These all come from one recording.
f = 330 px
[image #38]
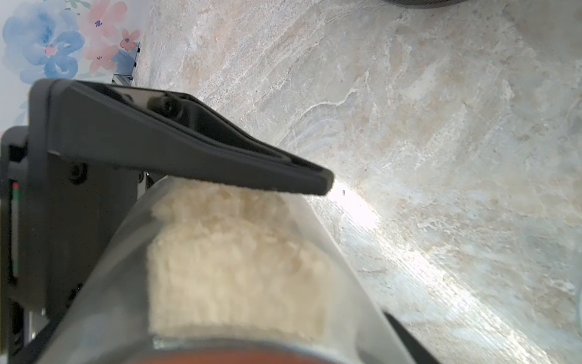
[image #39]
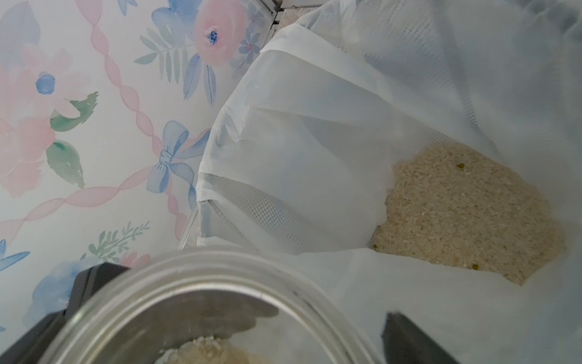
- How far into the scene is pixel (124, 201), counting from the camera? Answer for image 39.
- 0.588 m
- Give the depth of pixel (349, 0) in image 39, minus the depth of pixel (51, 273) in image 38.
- 0.131 m
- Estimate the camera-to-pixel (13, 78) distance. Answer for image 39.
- 0.395 m
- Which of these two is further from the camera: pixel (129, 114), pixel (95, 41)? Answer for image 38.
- pixel (95, 41)
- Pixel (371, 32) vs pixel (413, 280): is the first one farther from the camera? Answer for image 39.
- no
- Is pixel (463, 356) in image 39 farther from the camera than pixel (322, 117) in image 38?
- no
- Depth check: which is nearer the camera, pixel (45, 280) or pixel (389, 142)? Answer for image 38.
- pixel (45, 280)
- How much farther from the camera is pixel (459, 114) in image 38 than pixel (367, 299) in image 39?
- 0.041 m
